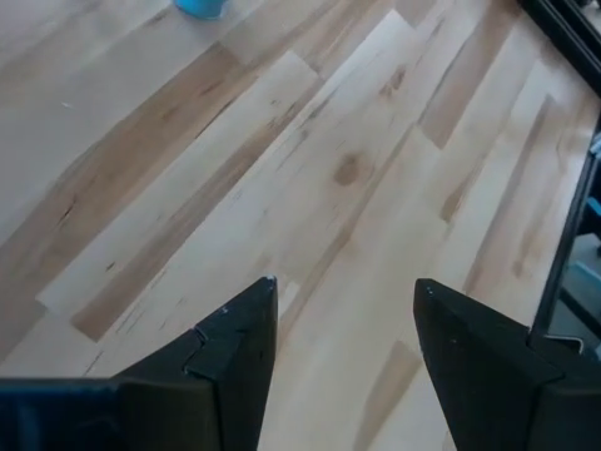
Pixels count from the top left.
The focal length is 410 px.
If I'm looking through this camera, how far away is point 239,430?

70 mm

If I'm looking through this camera, how far away is point 452,204?

408 mm

If I'm looking through this camera, how far away is point 164,59?

313 mm

